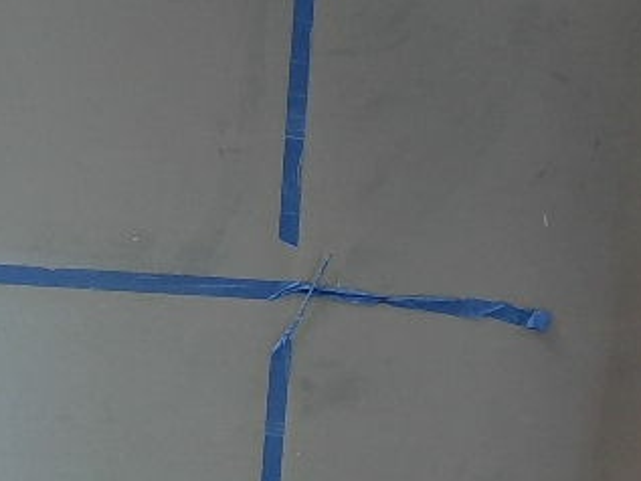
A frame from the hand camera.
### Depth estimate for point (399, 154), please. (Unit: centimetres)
Approximately 47.5 cm

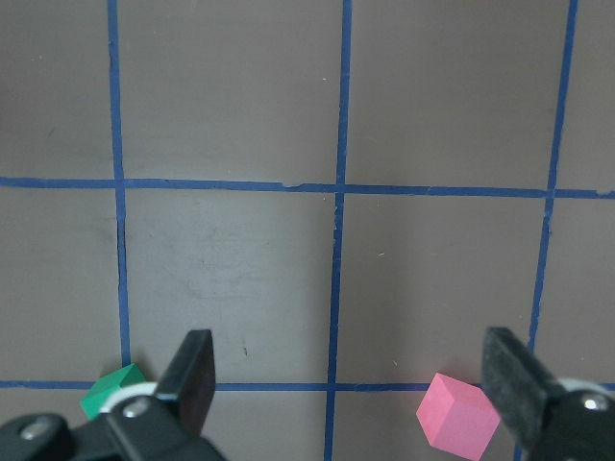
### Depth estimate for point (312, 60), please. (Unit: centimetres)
Approximately 47.3 cm

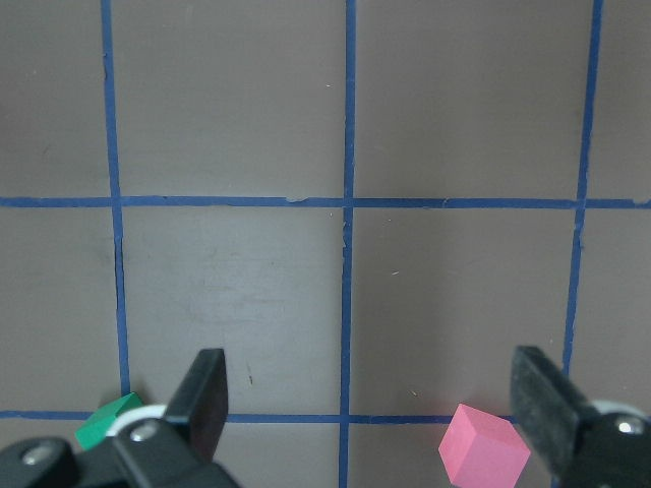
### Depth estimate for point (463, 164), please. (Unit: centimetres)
Approximately 48.4 cm

